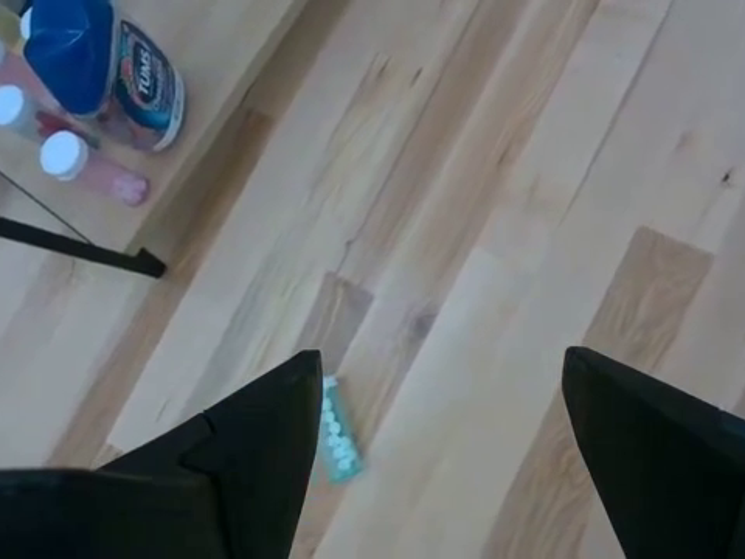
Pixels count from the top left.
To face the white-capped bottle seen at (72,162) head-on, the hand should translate nineteen centimetres to the left and two centimetres up.
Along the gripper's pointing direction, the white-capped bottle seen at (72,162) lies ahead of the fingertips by nineteen centimetres.
